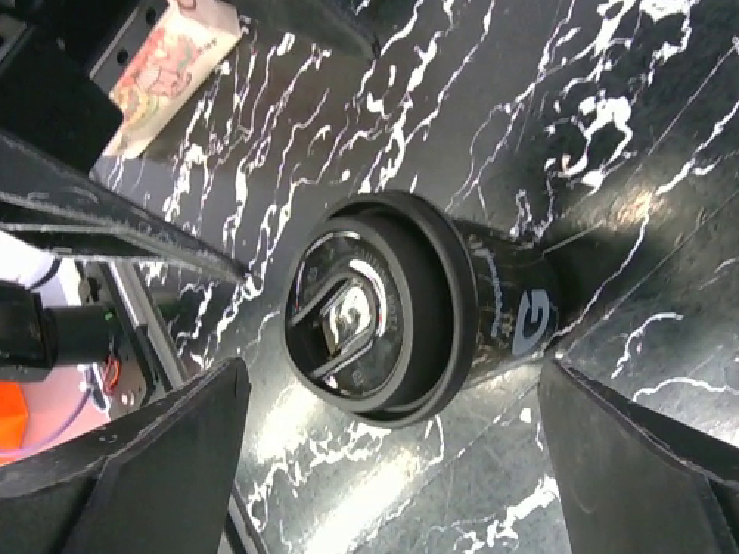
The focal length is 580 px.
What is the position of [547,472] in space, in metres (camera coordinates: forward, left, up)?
(0.272, -0.086, -0.095)

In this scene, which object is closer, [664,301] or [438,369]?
[438,369]

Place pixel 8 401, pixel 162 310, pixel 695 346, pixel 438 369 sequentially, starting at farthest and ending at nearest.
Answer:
pixel 8 401, pixel 162 310, pixel 695 346, pixel 438 369

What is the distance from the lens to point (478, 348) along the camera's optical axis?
0.200 metres

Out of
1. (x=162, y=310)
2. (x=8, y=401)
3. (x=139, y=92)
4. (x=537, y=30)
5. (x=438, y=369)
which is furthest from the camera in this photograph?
(x=8, y=401)

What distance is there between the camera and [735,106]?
8.60 inches

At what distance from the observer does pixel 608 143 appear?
0.254m

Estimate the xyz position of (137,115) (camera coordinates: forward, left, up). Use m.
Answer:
(0.522, 0.203, 0.142)

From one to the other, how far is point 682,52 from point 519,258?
108 millimetres

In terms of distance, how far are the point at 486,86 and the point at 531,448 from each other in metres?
0.187

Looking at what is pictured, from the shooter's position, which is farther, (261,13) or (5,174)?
(261,13)

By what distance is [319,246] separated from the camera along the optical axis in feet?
0.724

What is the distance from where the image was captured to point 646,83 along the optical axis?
0.797ft

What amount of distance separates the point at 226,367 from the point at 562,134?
8.04 inches

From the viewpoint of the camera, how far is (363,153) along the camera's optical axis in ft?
1.200

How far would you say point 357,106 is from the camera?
37.1cm

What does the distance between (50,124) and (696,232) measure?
0.801ft

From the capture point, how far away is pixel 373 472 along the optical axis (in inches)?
14.02

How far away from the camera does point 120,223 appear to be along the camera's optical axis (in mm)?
173

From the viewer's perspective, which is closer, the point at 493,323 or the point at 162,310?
the point at 493,323

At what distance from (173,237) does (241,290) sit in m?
0.288

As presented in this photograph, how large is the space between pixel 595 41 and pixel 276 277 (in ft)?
0.868

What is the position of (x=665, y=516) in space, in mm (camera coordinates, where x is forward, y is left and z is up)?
(76, -41, -33)
